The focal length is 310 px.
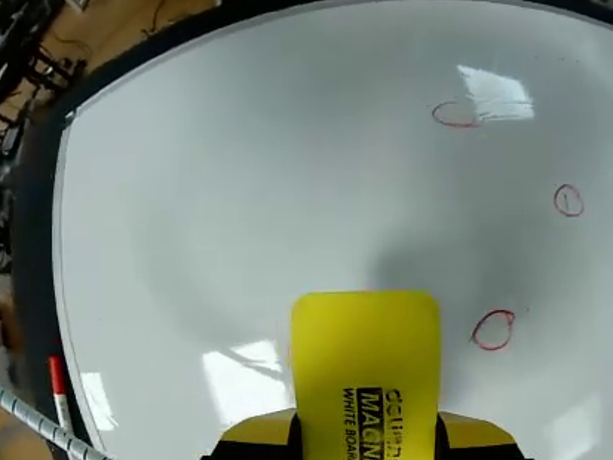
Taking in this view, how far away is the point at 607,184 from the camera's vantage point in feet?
0.56

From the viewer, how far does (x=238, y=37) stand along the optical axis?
9.86 inches

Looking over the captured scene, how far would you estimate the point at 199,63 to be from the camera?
0.25 meters

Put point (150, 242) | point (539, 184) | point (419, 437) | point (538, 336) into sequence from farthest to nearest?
point (150, 242)
point (539, 184)
point (538, 336)
point (419, 437)

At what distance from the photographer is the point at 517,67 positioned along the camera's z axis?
205 millimetres

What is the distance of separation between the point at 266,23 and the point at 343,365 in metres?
0.29

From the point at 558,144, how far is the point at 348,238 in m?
0.19

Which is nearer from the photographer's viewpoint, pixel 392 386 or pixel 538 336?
pixel 392 386

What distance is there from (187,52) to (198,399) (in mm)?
302

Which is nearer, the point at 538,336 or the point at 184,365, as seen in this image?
the point at 538,336

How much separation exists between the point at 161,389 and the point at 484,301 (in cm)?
24.2

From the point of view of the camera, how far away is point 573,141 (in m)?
0.18

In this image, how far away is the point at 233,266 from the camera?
20.5 cm

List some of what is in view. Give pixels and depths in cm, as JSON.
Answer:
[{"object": "eraser", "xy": [364, 422], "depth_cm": 7.7}]

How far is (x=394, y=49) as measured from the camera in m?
0.22

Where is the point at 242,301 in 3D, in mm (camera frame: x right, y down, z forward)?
(-43, 46, 200)

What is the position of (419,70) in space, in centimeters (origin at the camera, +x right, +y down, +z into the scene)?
(8.1, -13.0, 21.5)

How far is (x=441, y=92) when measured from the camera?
20.8 centimetres
